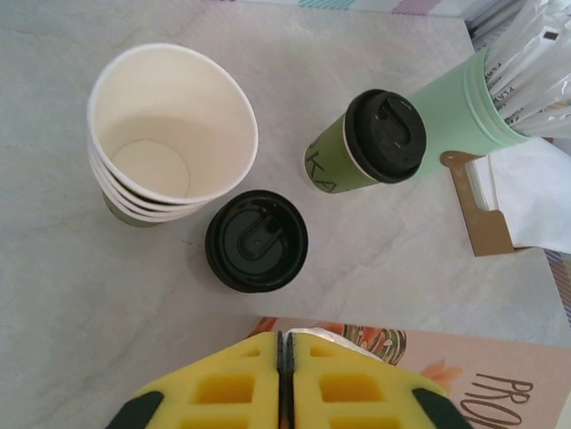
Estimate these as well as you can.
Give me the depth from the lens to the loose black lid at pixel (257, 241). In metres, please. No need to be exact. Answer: 0.33 metres
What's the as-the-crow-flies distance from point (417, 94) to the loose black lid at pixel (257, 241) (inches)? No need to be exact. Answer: 10 inches
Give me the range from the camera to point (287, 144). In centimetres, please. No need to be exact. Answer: 41 centimetres
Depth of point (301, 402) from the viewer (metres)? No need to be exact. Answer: 0.06 metres
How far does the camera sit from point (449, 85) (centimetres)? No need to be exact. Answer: 38 centimetres
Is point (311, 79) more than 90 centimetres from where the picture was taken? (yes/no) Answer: no
